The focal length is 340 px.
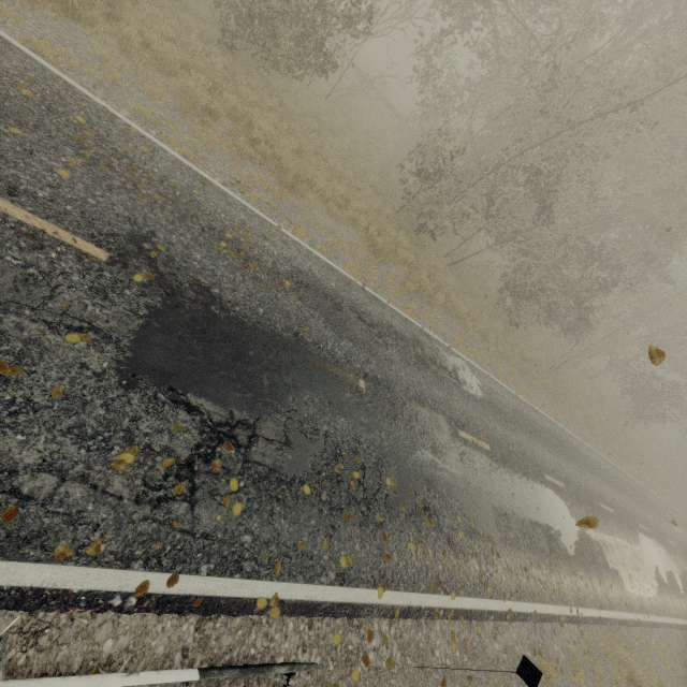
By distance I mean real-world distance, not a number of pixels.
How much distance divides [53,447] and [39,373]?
82 cm

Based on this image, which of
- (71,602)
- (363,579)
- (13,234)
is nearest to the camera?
(71,602)

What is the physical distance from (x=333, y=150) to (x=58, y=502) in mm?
14350

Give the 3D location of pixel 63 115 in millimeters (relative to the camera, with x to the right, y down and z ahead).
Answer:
(-4573, -3730, 5617)

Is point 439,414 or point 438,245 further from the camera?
point 438,245

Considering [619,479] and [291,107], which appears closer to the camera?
[291,107]

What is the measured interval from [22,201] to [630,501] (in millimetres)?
25330

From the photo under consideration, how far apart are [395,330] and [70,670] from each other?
332 inches

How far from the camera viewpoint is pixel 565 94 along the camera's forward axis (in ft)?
33.4

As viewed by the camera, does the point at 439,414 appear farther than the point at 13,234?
Yes

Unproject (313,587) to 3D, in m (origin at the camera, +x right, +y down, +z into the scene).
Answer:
(-0.39, 3.24, 4.55)

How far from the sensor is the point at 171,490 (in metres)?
3.96

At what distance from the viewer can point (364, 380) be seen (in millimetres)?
7418

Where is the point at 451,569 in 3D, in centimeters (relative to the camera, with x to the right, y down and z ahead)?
(202, 424, 645)

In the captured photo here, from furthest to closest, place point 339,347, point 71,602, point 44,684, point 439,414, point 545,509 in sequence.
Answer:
point 545,509
point 439,414
point 339,347
point 71,602
point 44,684

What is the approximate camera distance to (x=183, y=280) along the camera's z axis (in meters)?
5.48

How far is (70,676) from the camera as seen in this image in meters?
2.83

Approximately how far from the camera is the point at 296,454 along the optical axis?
5.32m

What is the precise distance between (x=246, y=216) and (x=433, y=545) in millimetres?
7769

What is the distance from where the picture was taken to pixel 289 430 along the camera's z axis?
543 cm

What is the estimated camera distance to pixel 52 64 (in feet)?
20.5

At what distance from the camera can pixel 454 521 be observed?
7.17 metres
